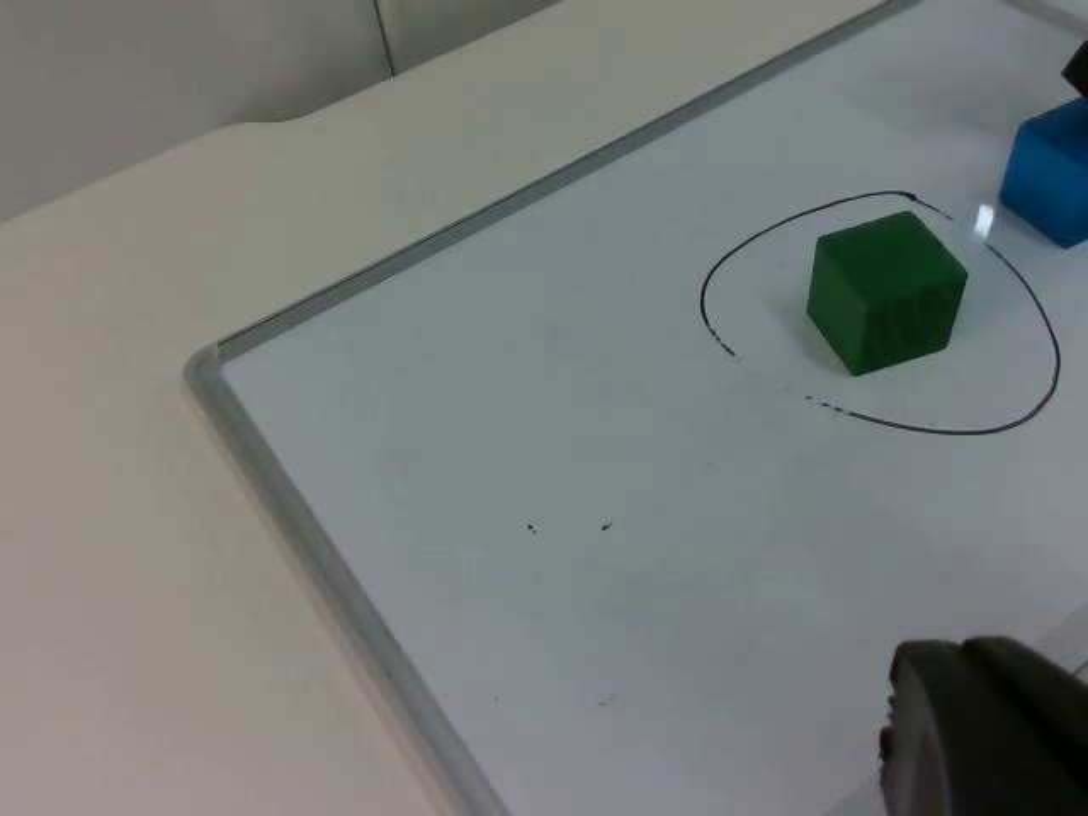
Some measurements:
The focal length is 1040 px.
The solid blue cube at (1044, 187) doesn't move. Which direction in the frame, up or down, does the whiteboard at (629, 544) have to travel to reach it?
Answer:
up
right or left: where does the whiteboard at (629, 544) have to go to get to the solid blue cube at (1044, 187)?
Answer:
right
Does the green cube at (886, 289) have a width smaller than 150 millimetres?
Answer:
yep
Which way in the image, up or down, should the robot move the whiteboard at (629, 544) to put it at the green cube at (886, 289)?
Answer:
up
